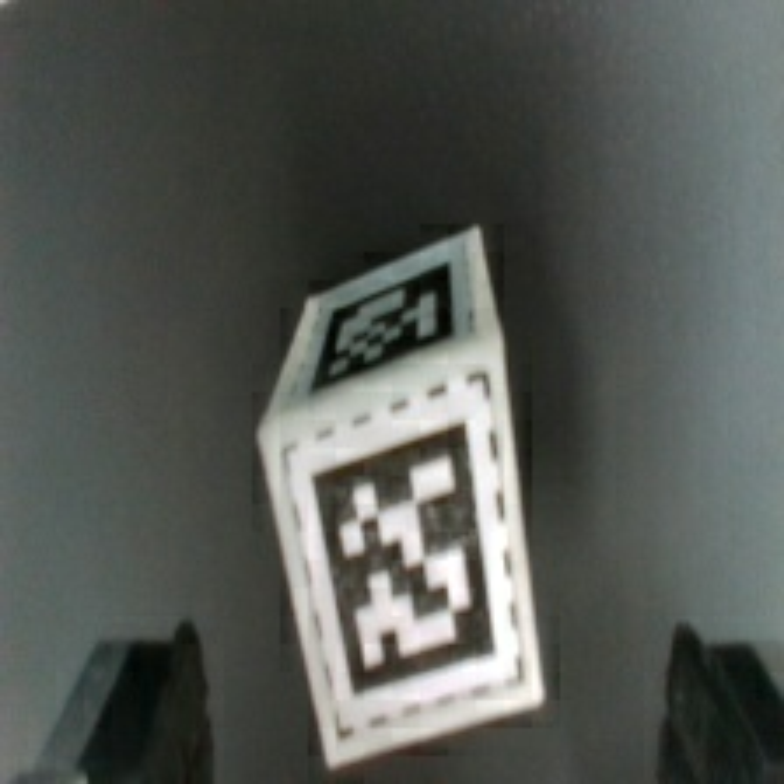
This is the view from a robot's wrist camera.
0.5 inches wide hole, the tagged block pass or not
Yes or no?
Answer: no
